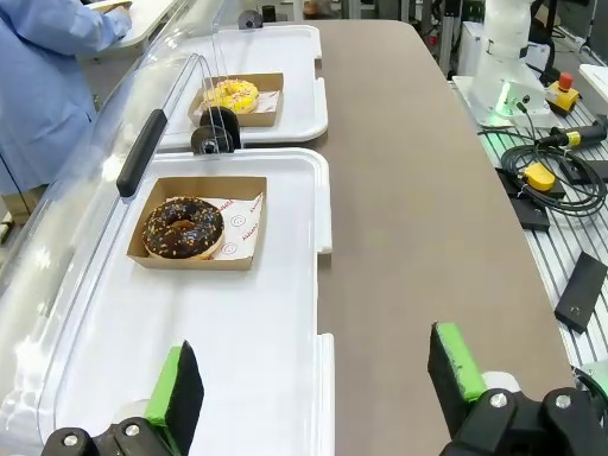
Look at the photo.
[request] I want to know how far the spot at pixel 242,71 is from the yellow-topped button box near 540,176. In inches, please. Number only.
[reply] 23.9
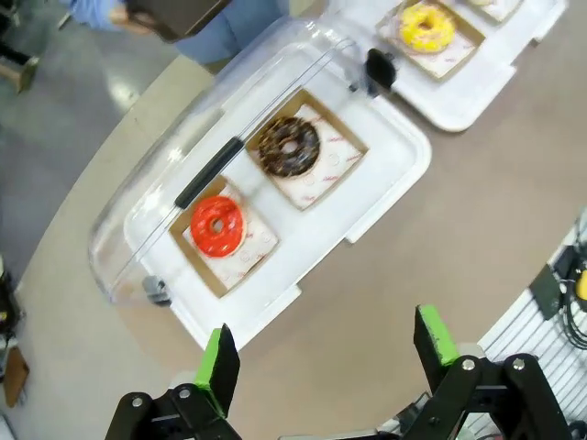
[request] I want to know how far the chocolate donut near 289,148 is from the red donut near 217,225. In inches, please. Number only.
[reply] 6.3
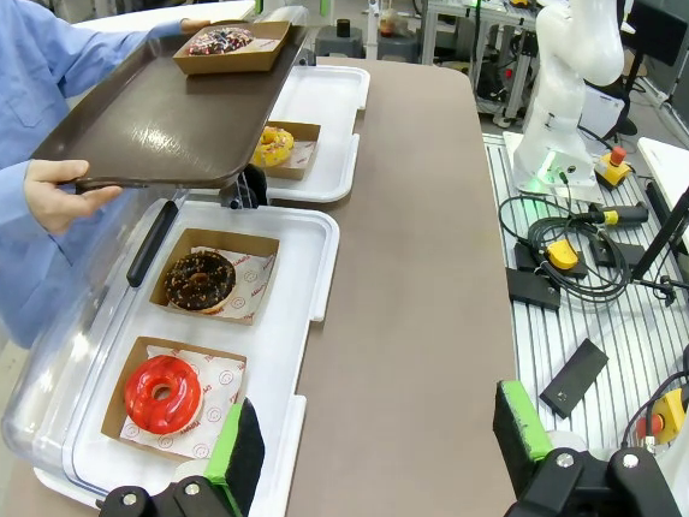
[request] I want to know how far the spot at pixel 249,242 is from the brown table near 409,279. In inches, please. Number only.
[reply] 8.8
